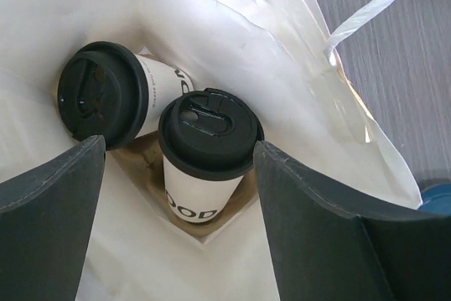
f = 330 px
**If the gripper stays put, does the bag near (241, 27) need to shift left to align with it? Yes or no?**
yes

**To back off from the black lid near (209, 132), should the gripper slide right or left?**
left

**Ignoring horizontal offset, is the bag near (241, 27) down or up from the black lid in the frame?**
up

